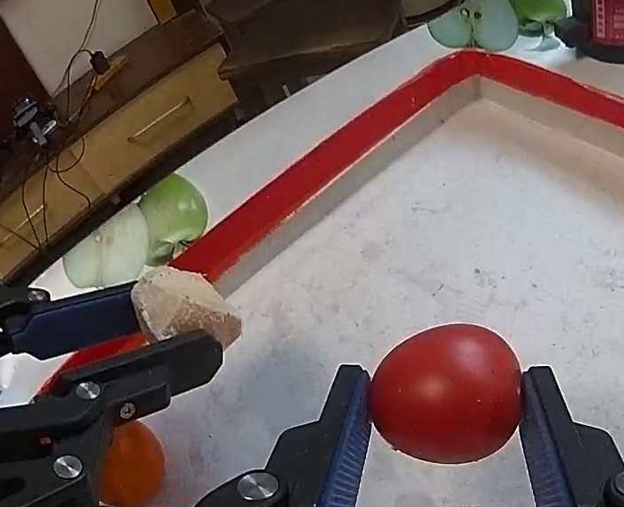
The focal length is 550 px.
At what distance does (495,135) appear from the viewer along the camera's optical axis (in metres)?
0.257

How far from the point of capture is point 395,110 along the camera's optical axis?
0.266m

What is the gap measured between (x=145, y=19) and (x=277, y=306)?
197.8 centimetres

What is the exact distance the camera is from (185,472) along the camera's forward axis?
206mm

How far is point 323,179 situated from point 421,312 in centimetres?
8.5

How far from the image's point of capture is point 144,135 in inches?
65.94

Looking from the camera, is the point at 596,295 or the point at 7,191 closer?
the point at 596,295

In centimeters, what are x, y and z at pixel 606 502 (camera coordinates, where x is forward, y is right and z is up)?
(6.5, 4.0, -3.7)

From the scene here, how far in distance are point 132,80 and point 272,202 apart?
1617 mm

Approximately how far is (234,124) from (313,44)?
2.658 feet

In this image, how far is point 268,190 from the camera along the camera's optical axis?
0.823 ft

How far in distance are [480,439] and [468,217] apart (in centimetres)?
14.2

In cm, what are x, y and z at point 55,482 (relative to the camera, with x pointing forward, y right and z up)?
(10.6, -6.0, -5.0)

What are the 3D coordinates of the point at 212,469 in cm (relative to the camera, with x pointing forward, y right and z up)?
(20.2, -4.2, -8.3)

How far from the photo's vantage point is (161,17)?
1880 millimetres

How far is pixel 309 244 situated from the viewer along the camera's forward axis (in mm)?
260

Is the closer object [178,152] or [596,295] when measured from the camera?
[596,295]

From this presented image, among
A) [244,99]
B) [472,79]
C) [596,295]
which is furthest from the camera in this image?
[244,99]

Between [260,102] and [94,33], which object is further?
[94,33]

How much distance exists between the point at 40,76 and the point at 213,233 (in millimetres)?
1971

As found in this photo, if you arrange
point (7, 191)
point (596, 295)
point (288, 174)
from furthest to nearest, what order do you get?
1. point (7, 191)
2. point (288, 174)
3. point (596, 295)

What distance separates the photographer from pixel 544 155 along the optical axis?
236 mm

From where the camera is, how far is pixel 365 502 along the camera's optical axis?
0.564 ft
